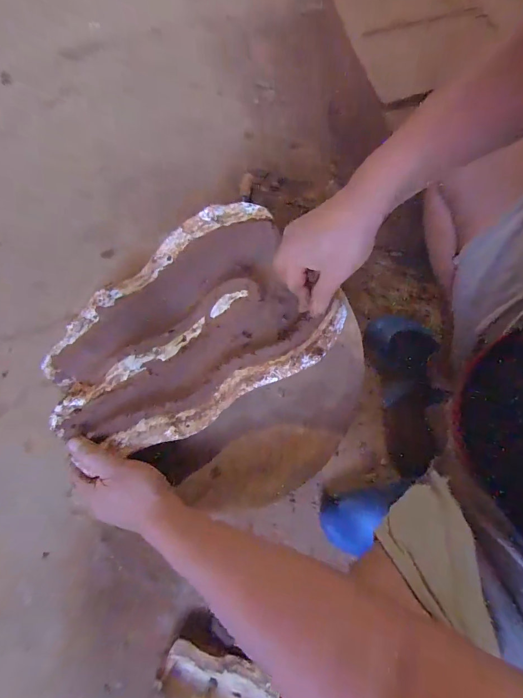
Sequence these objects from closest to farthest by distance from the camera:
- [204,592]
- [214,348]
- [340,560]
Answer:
[204,592]
[340,560]
[214,348]

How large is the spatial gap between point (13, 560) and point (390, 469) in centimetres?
80.5

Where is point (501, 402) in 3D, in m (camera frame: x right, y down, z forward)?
(0.283, 0.064, 0.382)

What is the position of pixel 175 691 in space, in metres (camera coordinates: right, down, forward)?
(-0.142, 0.569, 0.551)

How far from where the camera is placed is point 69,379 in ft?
1.343

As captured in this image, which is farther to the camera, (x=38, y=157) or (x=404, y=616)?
(x=38, y=157)

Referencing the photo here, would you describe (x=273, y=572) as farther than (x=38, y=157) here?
No

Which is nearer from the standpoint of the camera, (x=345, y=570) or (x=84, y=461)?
(x=345, y=570)

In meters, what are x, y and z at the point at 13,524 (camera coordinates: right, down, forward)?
(-0.543, 0.385, 0.747)

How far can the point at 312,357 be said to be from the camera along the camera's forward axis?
0.389 m

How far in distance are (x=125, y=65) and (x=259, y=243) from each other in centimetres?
95.4

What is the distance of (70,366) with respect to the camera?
0.402 metres

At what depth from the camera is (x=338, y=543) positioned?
34.7cm

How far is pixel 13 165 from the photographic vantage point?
846 mm

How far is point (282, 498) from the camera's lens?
391 mm

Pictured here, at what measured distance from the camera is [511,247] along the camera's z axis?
0.407 metres

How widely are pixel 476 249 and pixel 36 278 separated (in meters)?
0.895

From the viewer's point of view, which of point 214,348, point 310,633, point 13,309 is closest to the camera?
point 310,633

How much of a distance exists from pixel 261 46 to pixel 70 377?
121.8 cm

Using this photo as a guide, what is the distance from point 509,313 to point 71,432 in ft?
1.751

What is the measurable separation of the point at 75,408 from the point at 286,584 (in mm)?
287

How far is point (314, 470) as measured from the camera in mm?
413

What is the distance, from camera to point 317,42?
1072 mm
